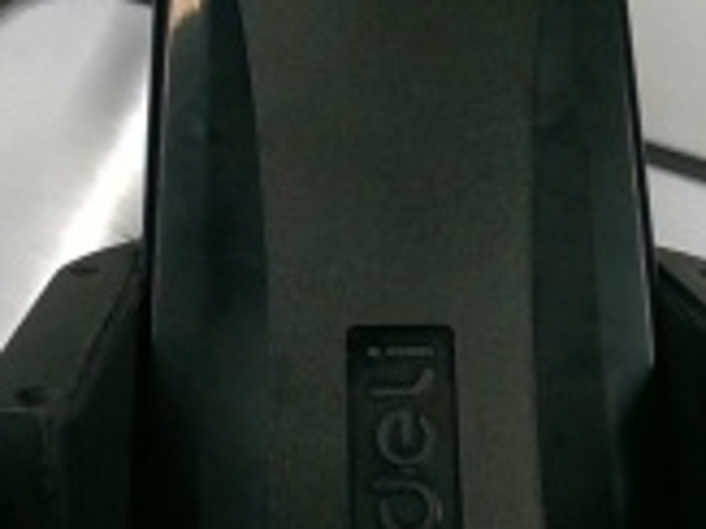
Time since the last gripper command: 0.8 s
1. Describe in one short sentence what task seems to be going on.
The gripper seems to be picking up or handling a dark object with a deli logo.
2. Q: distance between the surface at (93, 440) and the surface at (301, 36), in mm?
41
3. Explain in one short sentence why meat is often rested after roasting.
Resting lets the juices settle back through the meat so it stays moist when cut.
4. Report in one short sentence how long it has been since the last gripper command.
It has been 0.8 s since the last gripper command.
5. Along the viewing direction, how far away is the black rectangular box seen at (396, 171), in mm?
84
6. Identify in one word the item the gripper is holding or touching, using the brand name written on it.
Deli
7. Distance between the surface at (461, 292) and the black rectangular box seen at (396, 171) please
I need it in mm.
12
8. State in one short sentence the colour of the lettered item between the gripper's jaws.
The lettered item is black.
